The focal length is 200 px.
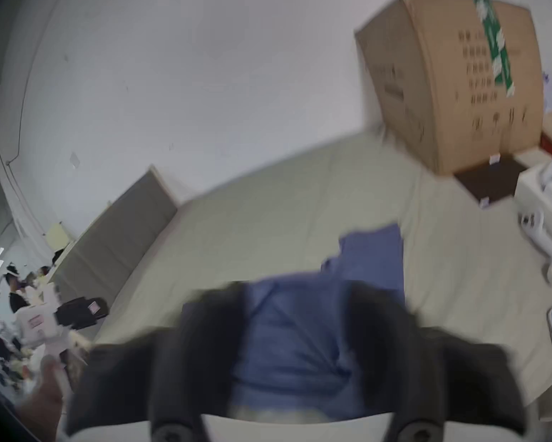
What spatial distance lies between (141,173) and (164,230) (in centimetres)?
55.9

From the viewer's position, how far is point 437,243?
0.340 metres

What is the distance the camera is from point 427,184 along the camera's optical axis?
0.467 m

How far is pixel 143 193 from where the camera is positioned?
118.8cm

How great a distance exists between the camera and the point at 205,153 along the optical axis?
1203mm

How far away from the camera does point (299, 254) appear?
0.540 metres

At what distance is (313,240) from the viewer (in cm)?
55.4

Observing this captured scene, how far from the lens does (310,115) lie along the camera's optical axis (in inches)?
37.72

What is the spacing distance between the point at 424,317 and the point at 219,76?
1.264 meters

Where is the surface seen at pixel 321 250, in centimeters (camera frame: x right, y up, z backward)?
(11.7, -7.6, -51.1)

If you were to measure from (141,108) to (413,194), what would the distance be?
5.201 ft

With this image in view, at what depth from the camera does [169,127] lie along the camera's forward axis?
1.118m

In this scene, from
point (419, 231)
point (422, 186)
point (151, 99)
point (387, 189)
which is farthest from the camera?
point (151, 99)

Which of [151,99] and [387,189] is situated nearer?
[387,189]

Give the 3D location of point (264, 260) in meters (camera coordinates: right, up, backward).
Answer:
(-0.035, -0.117, -0.592)

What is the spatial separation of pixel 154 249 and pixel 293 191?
977 mm

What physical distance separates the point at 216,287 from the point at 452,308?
0.597 m

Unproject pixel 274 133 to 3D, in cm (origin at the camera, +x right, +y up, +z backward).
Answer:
(-1.4, 48.4, -105.9)

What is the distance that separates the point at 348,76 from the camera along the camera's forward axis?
782 millimetres

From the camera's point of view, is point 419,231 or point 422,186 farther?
point 422,186

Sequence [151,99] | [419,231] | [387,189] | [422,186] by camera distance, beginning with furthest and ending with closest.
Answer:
[151,99] → [387,189] → [422,186] → [419,231]

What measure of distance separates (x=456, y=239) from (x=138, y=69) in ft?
5.666

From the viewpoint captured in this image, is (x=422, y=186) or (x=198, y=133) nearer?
(x=422, y=186)
